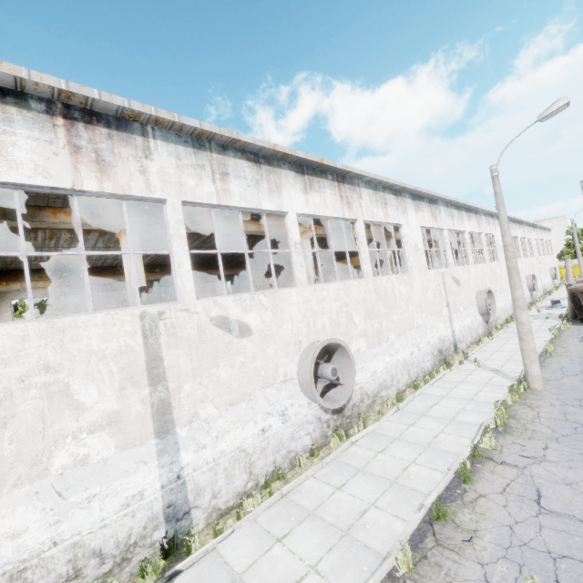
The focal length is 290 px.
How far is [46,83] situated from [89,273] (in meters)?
18.9

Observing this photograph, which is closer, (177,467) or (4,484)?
(4,484)

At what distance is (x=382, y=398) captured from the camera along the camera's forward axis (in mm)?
12156

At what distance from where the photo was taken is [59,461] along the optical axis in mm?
5359

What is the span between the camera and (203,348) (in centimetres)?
743

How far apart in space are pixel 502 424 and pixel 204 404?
9.17 metres

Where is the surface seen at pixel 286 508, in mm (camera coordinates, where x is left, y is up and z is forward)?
(122, -5305, 7117)

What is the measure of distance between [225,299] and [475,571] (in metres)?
7.34

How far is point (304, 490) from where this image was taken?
7680mm

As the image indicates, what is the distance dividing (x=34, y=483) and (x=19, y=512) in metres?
0.43

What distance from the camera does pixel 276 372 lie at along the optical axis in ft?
28.9

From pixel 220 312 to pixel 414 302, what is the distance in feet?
36.3

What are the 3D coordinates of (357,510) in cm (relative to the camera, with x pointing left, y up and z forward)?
(-150, -498, 663)

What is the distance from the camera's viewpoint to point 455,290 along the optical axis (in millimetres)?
19078

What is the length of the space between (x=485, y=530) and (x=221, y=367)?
256 inches

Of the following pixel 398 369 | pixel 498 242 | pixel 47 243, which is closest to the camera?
pixel 398 369

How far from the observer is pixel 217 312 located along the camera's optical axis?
7809 mm

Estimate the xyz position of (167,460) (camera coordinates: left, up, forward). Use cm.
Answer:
(279, -379, 653)

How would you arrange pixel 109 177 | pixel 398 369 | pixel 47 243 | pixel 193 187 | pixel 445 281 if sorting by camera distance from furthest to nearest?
pixel 445 281 → pixel 47 243 → pixel 398 369 → pixel 193 187 → pixel 109 177

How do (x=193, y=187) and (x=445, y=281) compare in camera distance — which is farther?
(x=445, y=281)

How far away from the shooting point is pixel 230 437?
759 centimetres

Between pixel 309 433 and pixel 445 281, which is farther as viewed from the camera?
pixel 445 281

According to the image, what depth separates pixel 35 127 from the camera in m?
5.78
